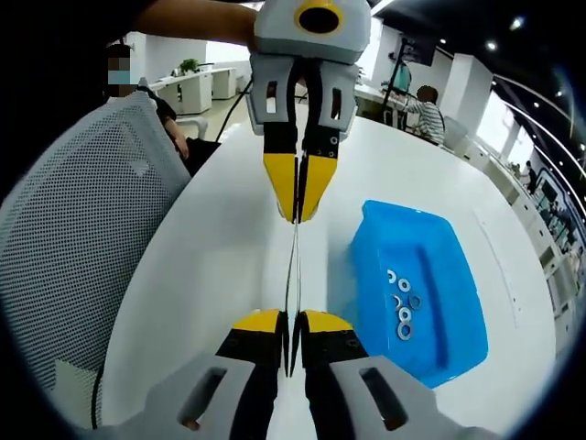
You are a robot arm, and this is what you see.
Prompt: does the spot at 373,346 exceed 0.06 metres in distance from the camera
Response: yes

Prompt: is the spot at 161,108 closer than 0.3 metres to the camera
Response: no

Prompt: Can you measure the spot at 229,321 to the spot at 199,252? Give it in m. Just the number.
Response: 0.075

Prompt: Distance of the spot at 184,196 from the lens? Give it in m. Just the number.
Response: 0.220

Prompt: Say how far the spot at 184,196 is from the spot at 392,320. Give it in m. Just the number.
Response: 0.274

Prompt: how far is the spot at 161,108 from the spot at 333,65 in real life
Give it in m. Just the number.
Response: 0.934

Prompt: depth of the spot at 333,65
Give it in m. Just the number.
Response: 0.107

